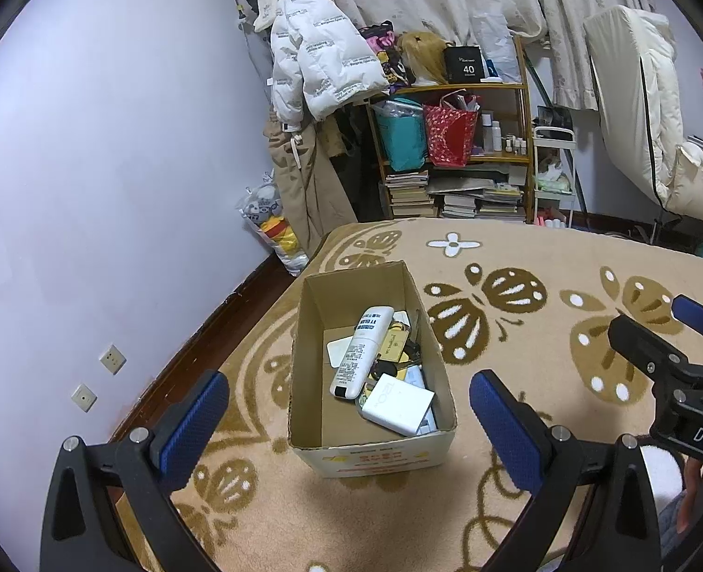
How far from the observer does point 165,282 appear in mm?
965

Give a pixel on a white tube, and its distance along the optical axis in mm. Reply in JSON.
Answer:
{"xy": [360, 353], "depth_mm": 341}

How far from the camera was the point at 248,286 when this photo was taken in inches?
53.14

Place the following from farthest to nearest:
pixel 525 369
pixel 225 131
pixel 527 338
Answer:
pixel 225 131 → pixel 527 338 → pixel 525 369

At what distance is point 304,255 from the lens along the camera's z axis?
4.498 ft

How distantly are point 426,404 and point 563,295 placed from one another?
0.324 metres

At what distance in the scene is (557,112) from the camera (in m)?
0.753

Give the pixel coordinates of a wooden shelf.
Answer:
[523,120]

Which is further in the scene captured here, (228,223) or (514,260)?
(228,223)

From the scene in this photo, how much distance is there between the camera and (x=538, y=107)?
0.892 m

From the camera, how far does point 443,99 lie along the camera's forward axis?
2.929 feet

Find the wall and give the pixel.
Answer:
[98,172]

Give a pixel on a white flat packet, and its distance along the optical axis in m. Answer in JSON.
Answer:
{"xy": [397, 405], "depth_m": 0.270}

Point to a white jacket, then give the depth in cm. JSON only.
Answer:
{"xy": [317, 64], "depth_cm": 71.6}

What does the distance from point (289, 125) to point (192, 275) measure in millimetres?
737

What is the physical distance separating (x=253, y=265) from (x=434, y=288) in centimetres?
111.0

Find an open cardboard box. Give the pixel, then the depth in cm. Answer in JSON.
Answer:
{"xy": [307, 358], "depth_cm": 33.3}

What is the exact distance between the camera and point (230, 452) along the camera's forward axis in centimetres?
32.1

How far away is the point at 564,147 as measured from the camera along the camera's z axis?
806mm

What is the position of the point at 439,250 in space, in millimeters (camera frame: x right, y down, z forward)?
(179, -73, 564)

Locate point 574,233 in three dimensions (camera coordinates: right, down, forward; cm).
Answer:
(51.8, -12.4, 51.2)

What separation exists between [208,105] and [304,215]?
0.709 meters

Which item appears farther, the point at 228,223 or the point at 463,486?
the point at 228,223
